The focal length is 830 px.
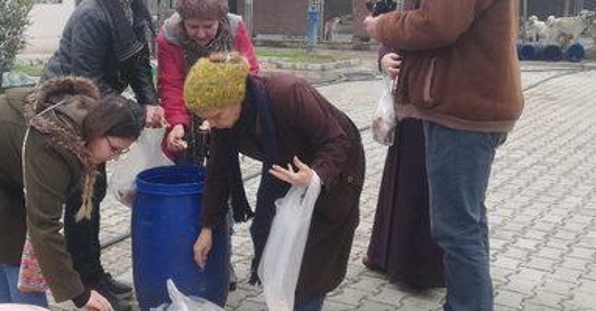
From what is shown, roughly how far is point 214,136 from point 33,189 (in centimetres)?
87

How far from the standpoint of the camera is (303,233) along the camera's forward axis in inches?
129

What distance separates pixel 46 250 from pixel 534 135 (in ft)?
24.0

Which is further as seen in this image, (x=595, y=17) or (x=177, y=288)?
(x=595, y=17)

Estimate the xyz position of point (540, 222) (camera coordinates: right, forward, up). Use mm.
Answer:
(1662, 5706, -459)

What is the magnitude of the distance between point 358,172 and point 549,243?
2279mm

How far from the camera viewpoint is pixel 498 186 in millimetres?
6720

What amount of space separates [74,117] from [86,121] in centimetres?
4

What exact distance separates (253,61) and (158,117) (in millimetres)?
524

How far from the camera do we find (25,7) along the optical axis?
9635mm

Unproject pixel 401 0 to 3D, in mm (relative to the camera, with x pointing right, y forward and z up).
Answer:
(2295, 18236, 3421)

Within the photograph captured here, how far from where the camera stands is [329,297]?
426 centimetres

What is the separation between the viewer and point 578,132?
9.43 meters

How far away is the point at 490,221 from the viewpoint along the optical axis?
5.72m

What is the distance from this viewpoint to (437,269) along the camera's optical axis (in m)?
4.24

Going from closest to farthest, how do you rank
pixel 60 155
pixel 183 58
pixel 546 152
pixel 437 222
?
1. pixel 60 155
2. pixel 437 222
3. pixel 183 58
4. pixel 546 152

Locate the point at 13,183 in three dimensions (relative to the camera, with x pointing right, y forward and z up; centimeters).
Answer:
(-106, 305, -10)

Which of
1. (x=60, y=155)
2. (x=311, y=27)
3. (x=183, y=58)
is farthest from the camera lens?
(x=311, y=27)

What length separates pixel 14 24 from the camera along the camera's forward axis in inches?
368

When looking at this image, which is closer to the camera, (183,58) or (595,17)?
(183,58)

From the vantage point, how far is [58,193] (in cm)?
277

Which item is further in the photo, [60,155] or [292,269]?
[292,269]

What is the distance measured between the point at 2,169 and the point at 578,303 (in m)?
2.89
